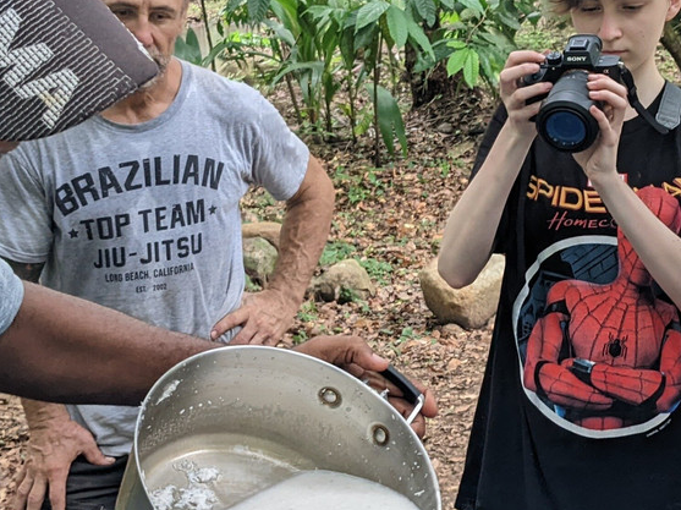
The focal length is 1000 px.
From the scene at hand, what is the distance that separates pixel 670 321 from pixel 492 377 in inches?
18.1

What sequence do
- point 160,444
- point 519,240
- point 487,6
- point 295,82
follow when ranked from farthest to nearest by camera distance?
point 295,82 > point 487,6 > point 519,240 > point 160,444

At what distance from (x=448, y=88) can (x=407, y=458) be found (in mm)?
7150

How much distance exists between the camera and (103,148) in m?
2.64

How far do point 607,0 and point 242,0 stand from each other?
13.1 ft

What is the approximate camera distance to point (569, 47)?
2273 millimetres

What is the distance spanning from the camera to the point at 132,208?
2637 mm

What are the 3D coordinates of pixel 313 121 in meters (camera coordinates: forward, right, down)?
(8.03, -0.21, -1.07)

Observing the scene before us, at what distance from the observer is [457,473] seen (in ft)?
13.9

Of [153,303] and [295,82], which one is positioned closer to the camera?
[153,303]

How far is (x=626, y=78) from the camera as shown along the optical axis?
228cm

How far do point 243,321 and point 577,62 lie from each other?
108cm

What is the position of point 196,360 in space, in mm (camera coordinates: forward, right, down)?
(1628, -233, 170)

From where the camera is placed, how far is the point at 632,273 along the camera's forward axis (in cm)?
235

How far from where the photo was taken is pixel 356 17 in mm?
6029

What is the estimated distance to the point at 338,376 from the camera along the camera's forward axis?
1666mm

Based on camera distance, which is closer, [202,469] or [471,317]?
[202,469]

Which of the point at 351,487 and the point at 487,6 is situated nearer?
the point at 351,487

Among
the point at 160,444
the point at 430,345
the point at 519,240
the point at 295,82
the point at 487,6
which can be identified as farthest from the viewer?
the point at 295,82

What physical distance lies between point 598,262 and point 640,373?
28 centimetres

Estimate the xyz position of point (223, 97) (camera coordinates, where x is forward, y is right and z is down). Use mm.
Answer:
(2875, -334, -450)

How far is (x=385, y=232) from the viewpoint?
687cm

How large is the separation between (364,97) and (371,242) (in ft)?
7.81
